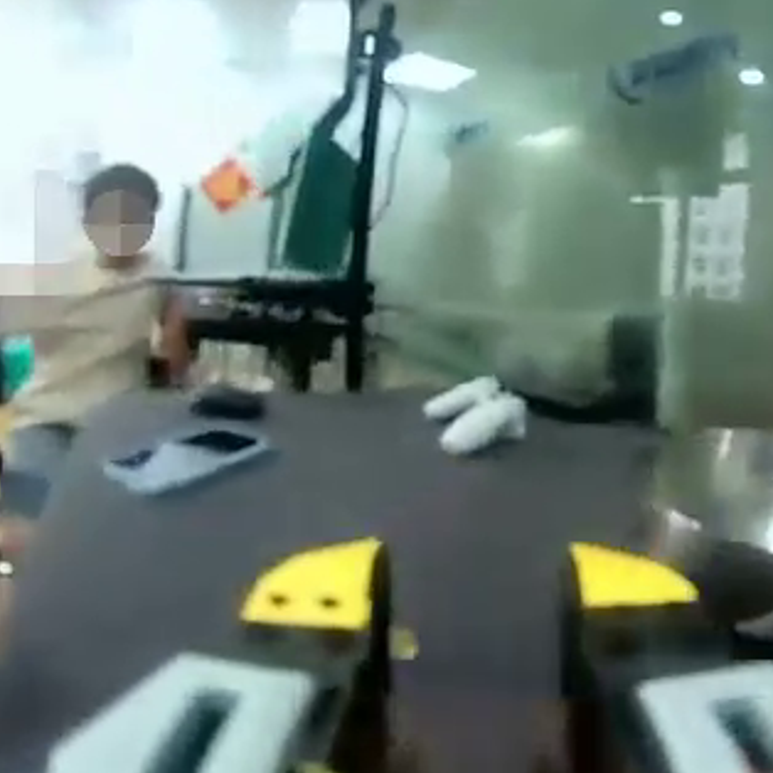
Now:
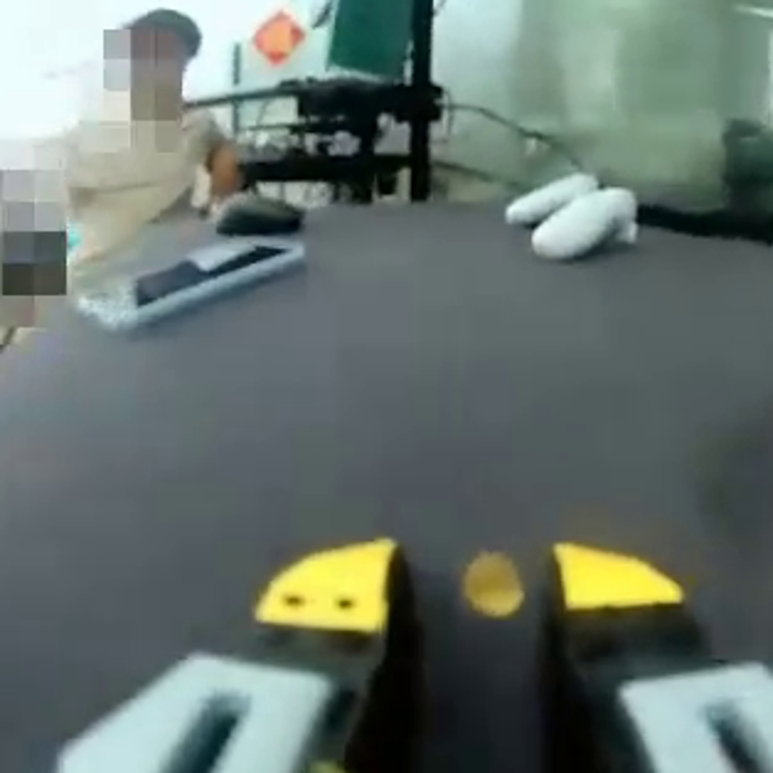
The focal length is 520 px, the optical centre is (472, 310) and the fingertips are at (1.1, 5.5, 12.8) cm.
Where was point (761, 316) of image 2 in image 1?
[608, 496]
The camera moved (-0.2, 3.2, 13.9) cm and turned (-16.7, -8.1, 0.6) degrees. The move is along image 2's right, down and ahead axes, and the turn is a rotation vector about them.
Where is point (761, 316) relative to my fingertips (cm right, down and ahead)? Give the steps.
In image 1: (608, 496)
Lens distortion: too large to triangulate
Depth by eye ≈ 30.9 cm
Right of the camera ≈ 19.3 cm
Down from the camera ≈ 0.4 cm
Offset = (right, down, depth) - fingertips = (19.3, 0.4, 30.9) - (1.1, 5.5, 12.8) = (18.2, -5.1, 18.1) cm
Between the fingers? no
